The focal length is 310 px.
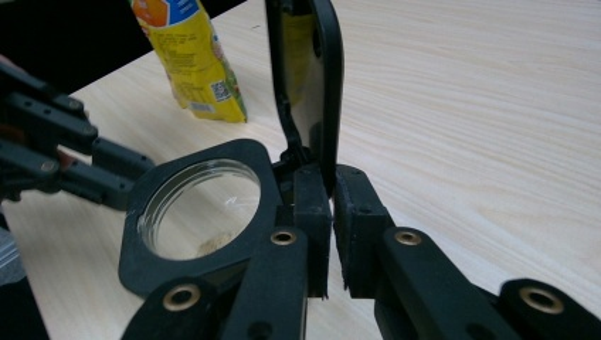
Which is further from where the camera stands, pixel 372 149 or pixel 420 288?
pixel 372 149

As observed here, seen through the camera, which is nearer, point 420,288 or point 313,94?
point 420,288

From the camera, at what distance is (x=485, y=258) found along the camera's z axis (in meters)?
0.185

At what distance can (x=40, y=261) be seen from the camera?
0.240m

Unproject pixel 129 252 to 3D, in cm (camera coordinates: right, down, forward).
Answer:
(-6.1, 2.9, 10.9)

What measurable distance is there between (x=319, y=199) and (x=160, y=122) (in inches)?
12.20

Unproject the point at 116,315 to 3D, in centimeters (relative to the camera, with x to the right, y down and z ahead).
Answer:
(-12.0, 9.5, 20.1)

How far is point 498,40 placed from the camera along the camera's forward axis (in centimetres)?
34.0

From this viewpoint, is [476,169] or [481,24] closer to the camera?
[476,169]

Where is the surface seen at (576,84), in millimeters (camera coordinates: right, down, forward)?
(247, -78, 273)

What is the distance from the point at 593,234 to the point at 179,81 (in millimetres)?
334

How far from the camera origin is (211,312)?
5.6 centimetres

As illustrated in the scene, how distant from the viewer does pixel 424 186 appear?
227 mm

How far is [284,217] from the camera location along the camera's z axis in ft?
0.279

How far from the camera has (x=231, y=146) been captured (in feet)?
0.540

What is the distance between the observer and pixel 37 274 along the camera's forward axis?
0.233m

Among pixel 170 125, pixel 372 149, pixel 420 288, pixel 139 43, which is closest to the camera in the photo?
pixel 420 288

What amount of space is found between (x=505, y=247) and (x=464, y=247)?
0.077 ft

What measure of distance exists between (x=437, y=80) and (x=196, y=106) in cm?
24.6

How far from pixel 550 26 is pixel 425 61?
0.150 metres

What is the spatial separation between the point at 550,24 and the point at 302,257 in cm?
43.6

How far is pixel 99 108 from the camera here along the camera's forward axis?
1.259 ft

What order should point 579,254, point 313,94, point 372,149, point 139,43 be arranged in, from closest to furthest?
point 313,94 → point 579,254 → point 372,149 → point 139,43
